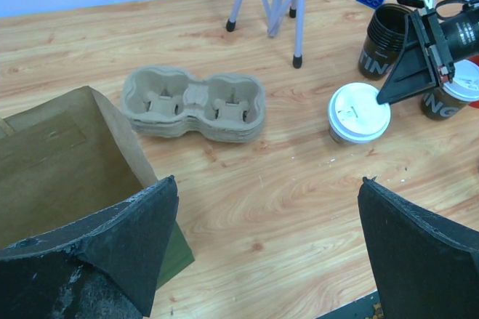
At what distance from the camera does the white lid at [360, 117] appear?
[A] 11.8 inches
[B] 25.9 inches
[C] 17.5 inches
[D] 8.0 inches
C
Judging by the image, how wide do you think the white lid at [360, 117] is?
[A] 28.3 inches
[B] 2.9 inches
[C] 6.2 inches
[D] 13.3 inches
B
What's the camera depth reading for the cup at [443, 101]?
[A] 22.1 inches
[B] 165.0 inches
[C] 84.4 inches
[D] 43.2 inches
A
